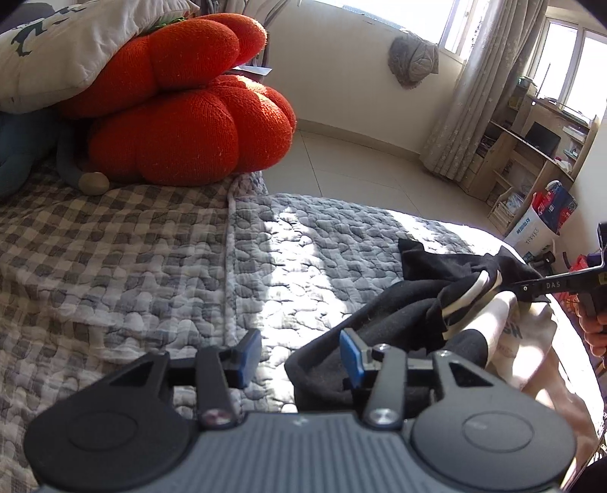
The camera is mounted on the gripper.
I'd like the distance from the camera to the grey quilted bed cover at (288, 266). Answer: approximately 0.28 m
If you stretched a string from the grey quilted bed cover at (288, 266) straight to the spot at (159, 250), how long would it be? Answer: approximately 0.14 m
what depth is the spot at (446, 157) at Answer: approximately 2.01 m
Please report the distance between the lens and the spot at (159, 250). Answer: approximately 0.27 m
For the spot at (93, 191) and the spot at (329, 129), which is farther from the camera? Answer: the spot at (329, 129)
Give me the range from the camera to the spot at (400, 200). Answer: approximately 1.54 m
